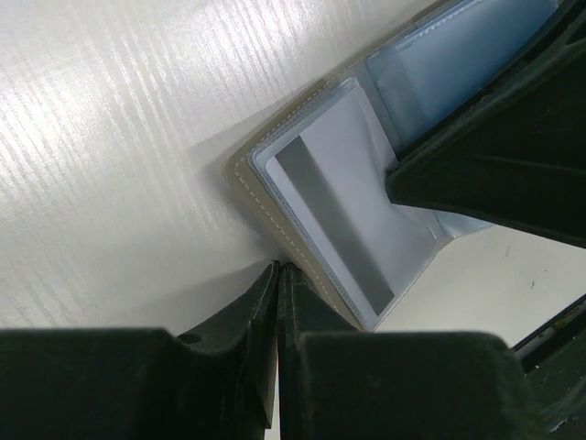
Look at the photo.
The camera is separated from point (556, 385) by 25.6cm.
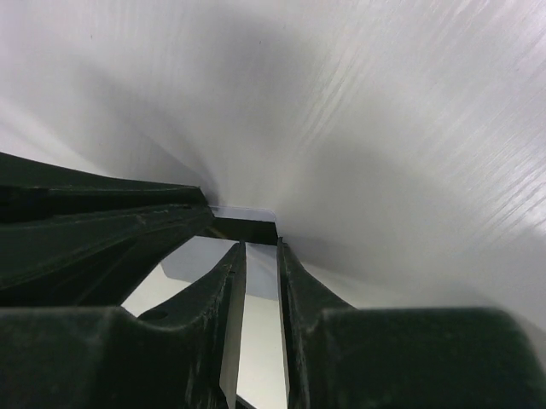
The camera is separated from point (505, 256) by 10.8cm.
